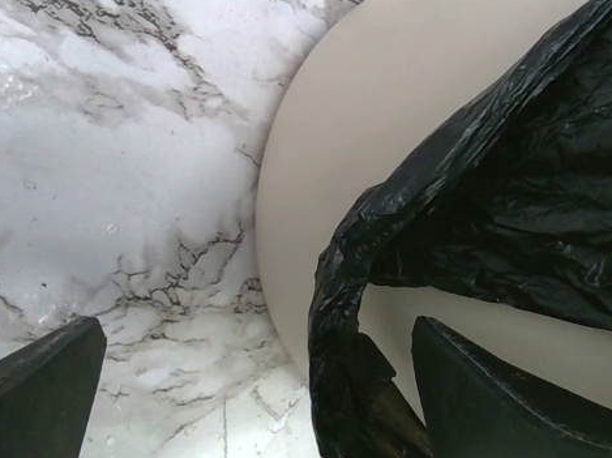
> Determine whether the gripper is lined up with the bag @ (610,200) to a tolerance of 1.4 inches. Return a boolean.
false
